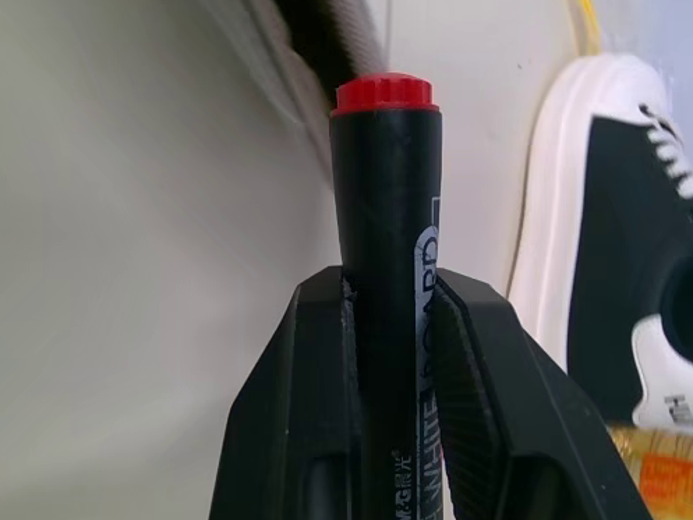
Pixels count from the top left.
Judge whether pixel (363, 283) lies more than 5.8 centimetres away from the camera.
yes
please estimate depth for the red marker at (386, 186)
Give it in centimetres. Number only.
8.3
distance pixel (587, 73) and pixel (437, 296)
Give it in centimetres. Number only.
31.3
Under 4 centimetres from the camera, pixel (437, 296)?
no
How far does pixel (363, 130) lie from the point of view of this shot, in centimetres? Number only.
8.1
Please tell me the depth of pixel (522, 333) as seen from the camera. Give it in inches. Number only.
2.9
